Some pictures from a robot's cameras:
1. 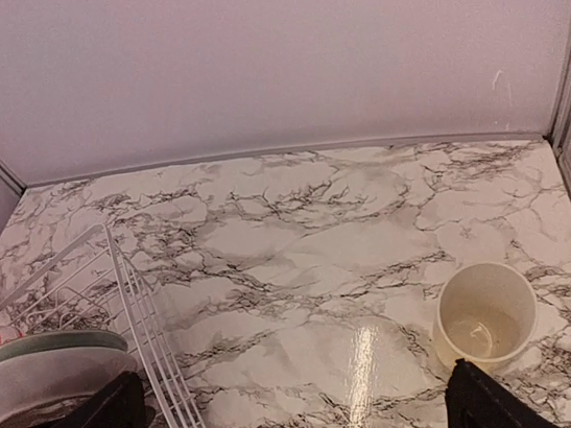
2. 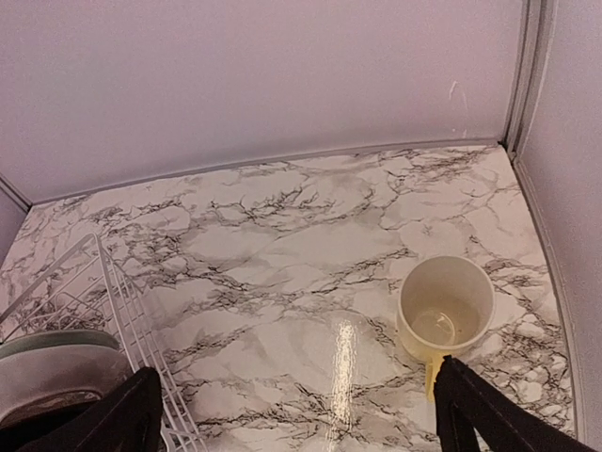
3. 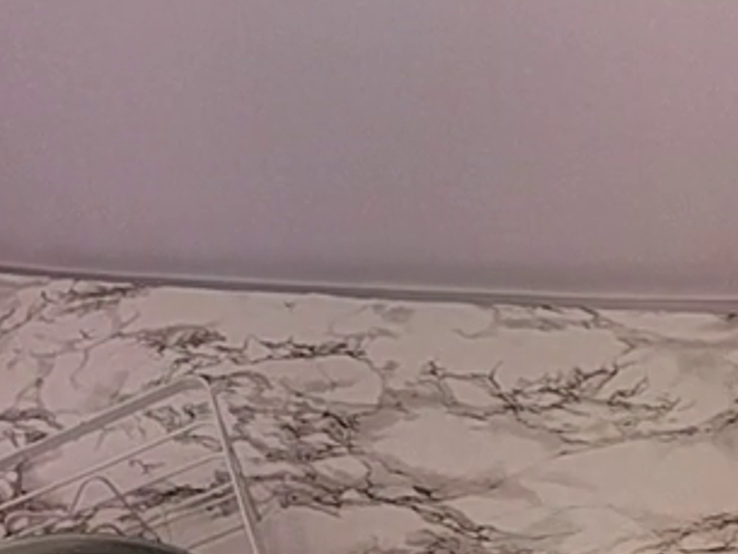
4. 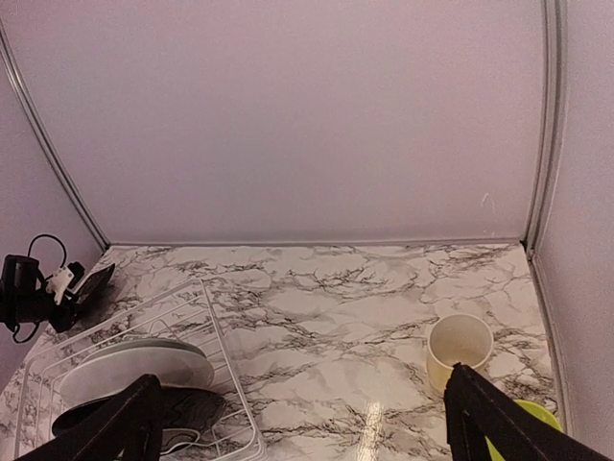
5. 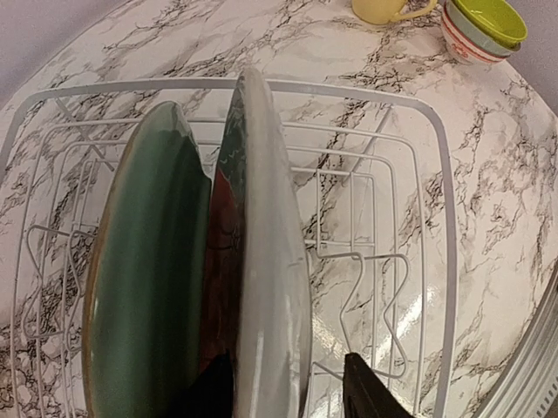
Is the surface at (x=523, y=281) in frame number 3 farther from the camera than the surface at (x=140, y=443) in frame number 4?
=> Yes.
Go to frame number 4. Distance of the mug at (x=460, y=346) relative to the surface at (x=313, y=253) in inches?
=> Around 14.5 inches.
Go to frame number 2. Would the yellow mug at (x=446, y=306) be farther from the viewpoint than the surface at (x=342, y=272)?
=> No.
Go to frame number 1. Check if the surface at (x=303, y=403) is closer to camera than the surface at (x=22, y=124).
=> Yes.
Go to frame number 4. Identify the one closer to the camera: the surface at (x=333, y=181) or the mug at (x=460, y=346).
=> The mug at (x=460, y=346).
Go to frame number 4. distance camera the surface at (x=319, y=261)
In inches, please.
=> Around 25.9 inches.
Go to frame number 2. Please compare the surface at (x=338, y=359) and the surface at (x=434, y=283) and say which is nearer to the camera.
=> The surface at (x=434, y=283).
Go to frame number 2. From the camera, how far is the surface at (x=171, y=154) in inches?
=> Around 22.1 inches.
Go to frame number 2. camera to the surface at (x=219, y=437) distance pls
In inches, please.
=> Around 11.6 inches.
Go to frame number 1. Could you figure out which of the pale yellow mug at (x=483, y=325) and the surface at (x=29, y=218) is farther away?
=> The surface at (x=29, y=218).
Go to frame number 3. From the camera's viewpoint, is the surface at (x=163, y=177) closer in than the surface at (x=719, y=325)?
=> No.
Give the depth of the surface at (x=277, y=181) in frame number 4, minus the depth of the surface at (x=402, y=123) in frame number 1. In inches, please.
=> 6.7 inches.
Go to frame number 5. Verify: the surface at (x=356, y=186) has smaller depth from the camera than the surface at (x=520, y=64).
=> Yes.
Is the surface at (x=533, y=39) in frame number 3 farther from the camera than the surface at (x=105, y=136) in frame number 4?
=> No.
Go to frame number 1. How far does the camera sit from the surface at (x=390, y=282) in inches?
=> Around 14.6 inches.
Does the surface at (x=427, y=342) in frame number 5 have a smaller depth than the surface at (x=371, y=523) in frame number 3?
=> Yes.
